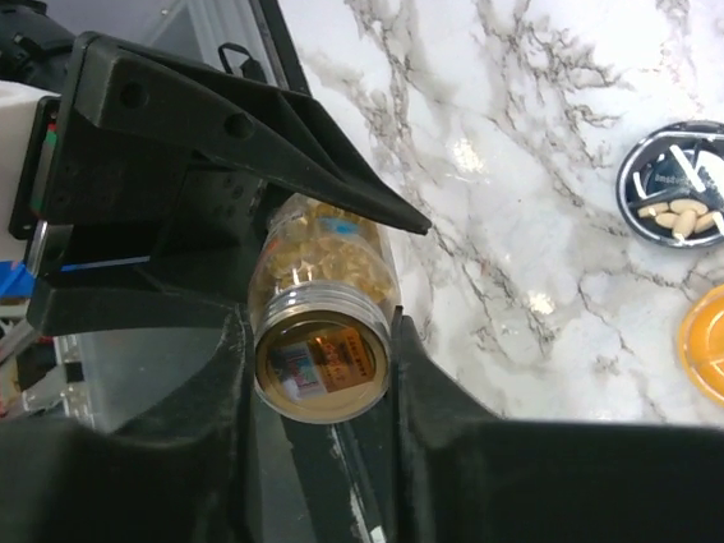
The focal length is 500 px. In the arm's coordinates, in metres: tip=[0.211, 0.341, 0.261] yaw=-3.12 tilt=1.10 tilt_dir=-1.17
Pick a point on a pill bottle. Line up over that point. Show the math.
Pill bottle: at (324, 295)
Going straight down, the gripper lands at: (556, 311)
Gap right in the picture ~ 0.004 m
Gap up in the picture ~ 0.008 m
Picture right, in the arm's axes = (cos(yaw), sin(yaw)) = (cos(-3.12), sin(-3.12)) = (-1.000, -0.022)
Picture up, in the arm's axes = (-sin(yaw), cos(yaw)) = (0.022, -1.000)
Move = gap right * picture right + gap up * picture up = 0.004 * (-1.000, -0.022) + 0.008 * (0.022, -1.000) = (-0.004, -0.008) m
New position = tip + move = (0.211, 0.341) + (-0.004, -0.008) = (0.207, 0.333) m
Distance to move = sqrt((-0.004)**2 + (-0.008)**2) = 0.009 m
Lined up before moving (within 0.02 m)? 0.009 < 0.02, so yes
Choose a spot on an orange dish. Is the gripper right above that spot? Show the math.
Orange dish: at (719, 334)
Going straight down, the gripper lands at: (556, 311)
Gap right in the picture ~ 0.093 m
Gap up in the picture ~ -0.013 m
Picture right, in the arm's axes = (cos(yaw), sin(yaw)) = (cos(-3.12), sin(-3.12)) = (-1.000, -0.022)
Picture up, in the arm's axes = (-sin(yaw), cos(yaw)) = (0.022, -1.000)
Move = gap right * picture right + gap up * picture up = 0.093 * (-1.000, -0.022) + (-0.013) * (0.022, -1.000) = (-0.093, 0.011) m
New position = tip + move = (0.211, 0.341) + (-0.093, 0.011) = (0.118, 0.352) m
Distance to move = sqrt((-0.093)**2 + 0.011**2) = 0.094 m
Lined up (within 0.02 m)? 0.094 >= 0.02, so no
